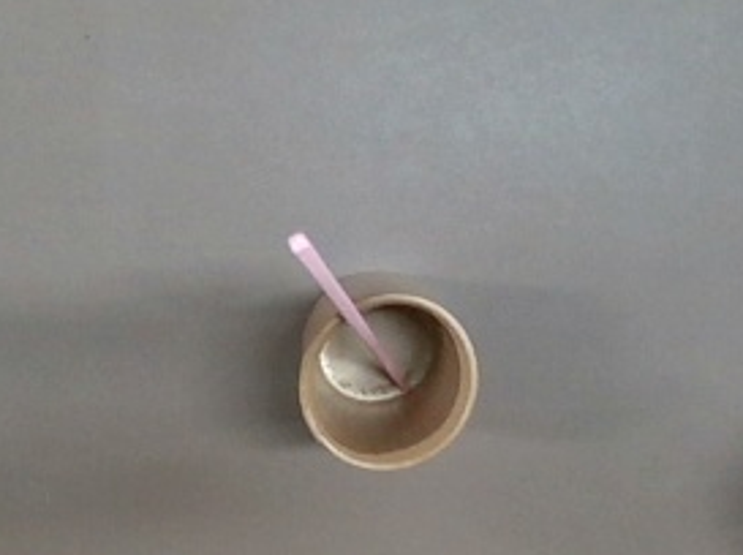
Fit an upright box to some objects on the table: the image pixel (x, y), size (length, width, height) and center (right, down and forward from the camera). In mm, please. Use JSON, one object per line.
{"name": "brown cup", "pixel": [352, 406], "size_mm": [86, 80, 118], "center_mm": [3, 41, 537]}

